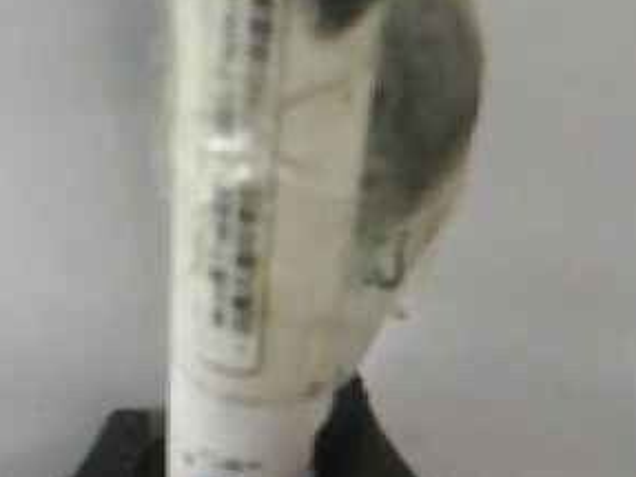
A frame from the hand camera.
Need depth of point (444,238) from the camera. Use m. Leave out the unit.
0.117
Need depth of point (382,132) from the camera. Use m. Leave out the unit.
0.091
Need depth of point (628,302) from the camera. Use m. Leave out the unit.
0.121
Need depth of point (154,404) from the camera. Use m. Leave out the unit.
0.122
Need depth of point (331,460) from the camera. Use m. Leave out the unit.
0.101
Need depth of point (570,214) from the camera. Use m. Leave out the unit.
0.117
